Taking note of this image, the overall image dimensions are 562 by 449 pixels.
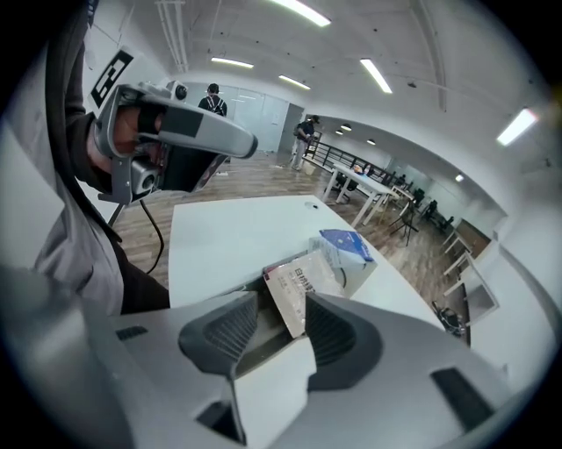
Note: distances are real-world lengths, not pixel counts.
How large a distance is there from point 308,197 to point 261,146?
5485mm

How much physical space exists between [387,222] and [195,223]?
3493 mm

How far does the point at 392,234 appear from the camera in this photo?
2193mm

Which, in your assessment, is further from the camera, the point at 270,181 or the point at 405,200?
the point at 405,200

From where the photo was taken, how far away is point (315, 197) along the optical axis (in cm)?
61.2

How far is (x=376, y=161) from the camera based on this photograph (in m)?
4.04

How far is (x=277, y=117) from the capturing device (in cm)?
445.0

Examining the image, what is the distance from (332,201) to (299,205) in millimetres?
2303

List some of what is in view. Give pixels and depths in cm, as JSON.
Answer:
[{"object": "white printed packet", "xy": [299, 284], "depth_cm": 18.2}]

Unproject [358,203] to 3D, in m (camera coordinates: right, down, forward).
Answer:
(1.838, -0.559, 2.904)

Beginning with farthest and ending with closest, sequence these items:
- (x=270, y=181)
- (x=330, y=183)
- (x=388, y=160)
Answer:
1. (x=388, y=160)
2. (x=270, y=181)
3. (x=330, y=183)

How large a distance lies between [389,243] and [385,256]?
484 mm

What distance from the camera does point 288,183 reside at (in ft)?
9.28

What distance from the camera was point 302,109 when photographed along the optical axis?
450.1 cm

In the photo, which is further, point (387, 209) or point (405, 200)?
point (405, 200)

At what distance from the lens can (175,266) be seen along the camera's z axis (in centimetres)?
21.4

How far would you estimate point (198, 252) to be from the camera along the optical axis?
255mm

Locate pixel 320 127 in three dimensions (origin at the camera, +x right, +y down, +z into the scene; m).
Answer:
(1.708, -4.475, 5.022)
